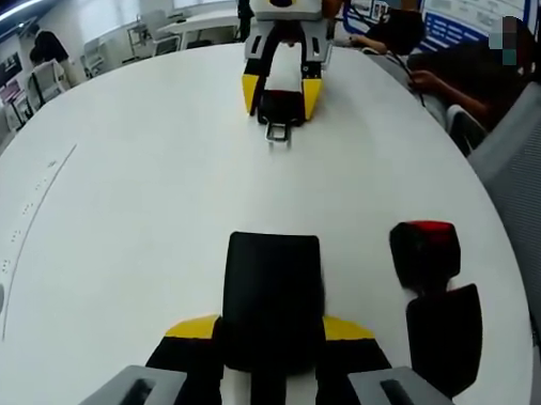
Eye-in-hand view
the point at (142, 141) depth ... 23 cm.
the point at (364, 316) to the point at (227, 121) straight line ... 23 cm.
distance camera to the point at (351, 51) ... 48 cm.
distance to the point at (328, 105) minus distance to the point at (213, 203) ... 10 cm.
